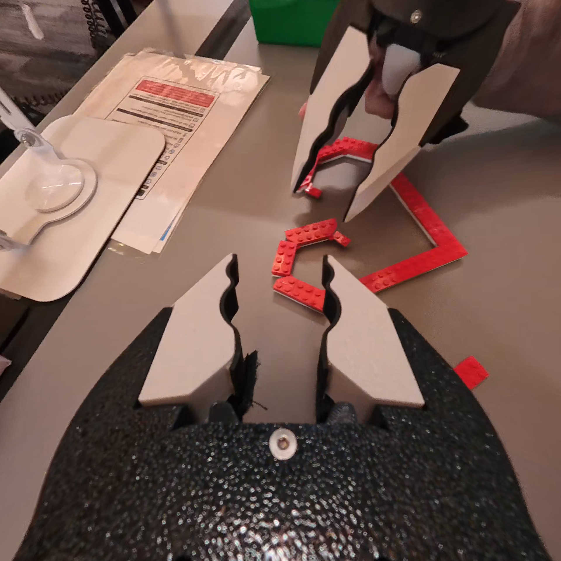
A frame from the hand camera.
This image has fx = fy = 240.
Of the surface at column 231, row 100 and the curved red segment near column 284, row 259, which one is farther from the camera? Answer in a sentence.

Out of the curved red segment near column 284, row 259 and the surface at column 231, row 100, the one further from the camera is the surface at column 231, row 100.

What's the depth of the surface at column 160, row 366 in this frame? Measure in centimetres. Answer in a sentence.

Measured from the camera, the surface at column 160, row 366 is 6.9 centimetres away.

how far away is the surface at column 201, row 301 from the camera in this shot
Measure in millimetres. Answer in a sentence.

In camera coordinates, the surface at column 201, row 301 has a depth of 95 millimetres.

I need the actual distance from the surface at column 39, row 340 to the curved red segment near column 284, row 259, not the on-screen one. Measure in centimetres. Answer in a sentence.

The distance from the surface at column 39, row 340 to the curved red segment near column 284, row 259 is 22.7 centimetres.

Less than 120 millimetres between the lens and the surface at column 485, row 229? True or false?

false

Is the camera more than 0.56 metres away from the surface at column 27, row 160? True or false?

false

